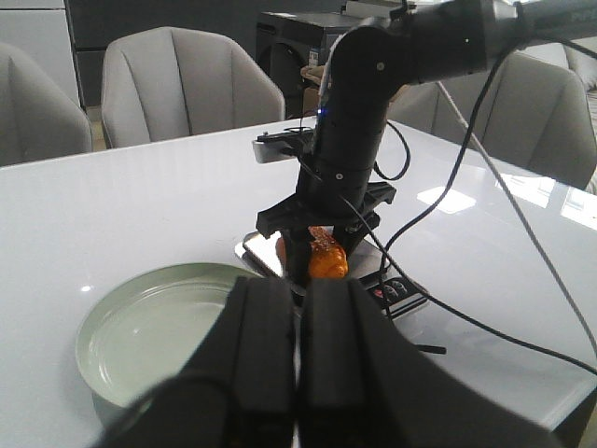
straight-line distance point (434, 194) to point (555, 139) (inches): 18.5
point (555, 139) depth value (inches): 41.9
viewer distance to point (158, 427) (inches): 2.4
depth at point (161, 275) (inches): 20.1
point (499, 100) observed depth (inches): 44.5
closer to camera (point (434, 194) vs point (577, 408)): point (577, 408)
